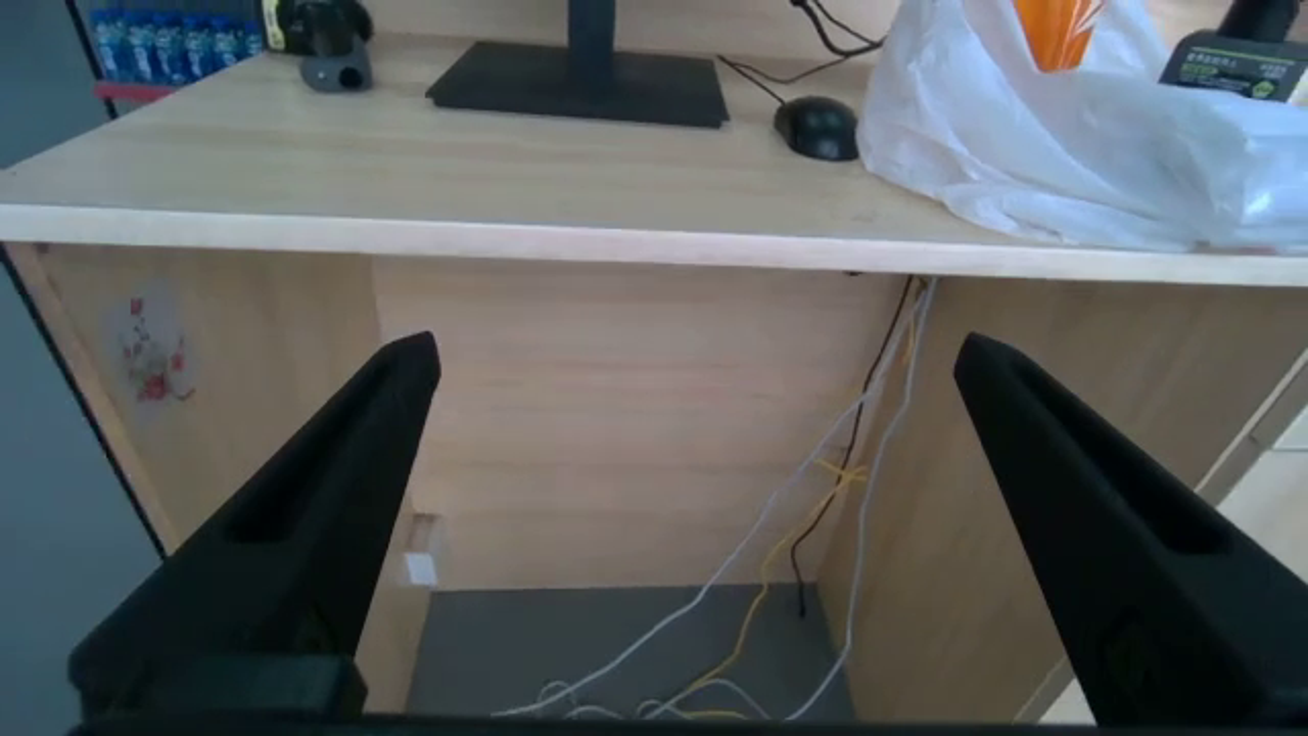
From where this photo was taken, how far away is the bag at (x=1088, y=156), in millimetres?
346 millimetres.
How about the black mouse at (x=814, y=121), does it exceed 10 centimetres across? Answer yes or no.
No.
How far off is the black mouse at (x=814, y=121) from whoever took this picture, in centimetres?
45.8 centimetres.
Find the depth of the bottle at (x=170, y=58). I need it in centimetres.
122.2 centimetres.
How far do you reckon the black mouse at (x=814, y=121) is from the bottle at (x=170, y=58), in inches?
51.9 inches.
